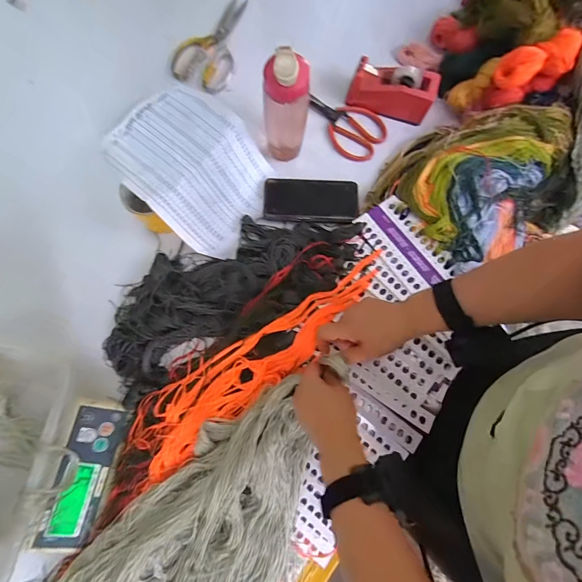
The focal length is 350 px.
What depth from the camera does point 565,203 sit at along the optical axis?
0.614 m

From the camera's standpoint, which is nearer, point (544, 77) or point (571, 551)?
point (571, 551)

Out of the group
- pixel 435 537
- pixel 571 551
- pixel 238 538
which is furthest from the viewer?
pixel 238 538

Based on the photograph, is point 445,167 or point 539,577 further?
point 445,167

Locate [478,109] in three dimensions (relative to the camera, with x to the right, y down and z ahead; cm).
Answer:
(34.3, -33.2, 63.3)

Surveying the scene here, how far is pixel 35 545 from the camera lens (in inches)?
17.81

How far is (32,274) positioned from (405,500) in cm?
70.9

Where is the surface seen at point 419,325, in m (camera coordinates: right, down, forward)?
(0.160, 0.043, 0.431)

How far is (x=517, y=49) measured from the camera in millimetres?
548

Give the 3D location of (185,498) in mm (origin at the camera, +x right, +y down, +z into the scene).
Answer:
(-141, 278, 464)

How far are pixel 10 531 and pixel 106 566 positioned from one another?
5.23 inches

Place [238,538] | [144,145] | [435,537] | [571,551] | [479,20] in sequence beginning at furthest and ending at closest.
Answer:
1. [479,20]
2. [144,145]
3. [238,538]
4. [435,537]
5. [571,551]

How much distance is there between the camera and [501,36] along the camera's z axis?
1.987 ft

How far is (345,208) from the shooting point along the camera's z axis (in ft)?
2.031

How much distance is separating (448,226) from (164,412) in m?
0.511

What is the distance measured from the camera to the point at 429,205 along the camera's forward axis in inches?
21.92

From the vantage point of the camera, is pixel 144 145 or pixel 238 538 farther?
pixel 144 145

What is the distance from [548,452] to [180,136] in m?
0.600

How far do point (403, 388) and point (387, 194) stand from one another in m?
0.328

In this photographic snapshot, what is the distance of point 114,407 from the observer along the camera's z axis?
0.511 m

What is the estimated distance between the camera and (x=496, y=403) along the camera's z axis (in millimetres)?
399

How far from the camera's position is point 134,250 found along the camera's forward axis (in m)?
0.645

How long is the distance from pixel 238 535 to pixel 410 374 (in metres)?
0.330
